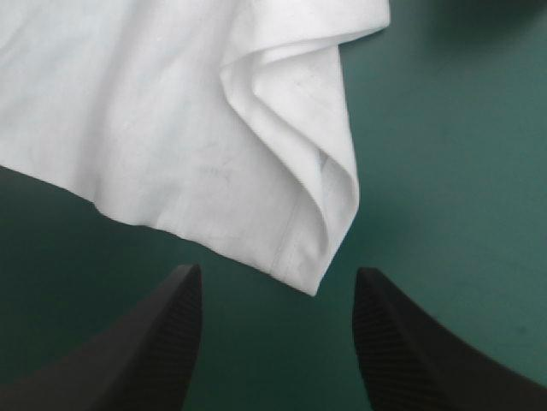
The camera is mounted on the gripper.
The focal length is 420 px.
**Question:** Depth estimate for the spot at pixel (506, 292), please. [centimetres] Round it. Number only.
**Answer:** 17

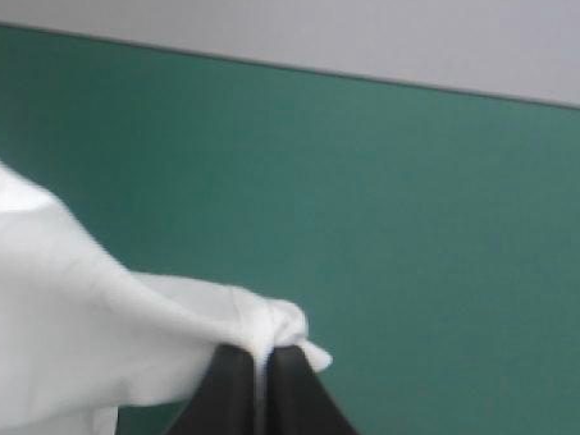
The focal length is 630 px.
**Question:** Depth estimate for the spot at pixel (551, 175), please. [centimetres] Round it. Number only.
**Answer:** 35

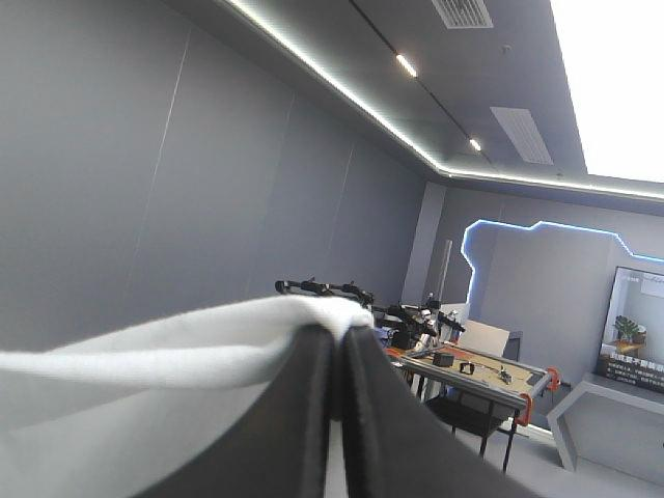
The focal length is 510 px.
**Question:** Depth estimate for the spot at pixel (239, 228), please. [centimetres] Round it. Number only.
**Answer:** 340

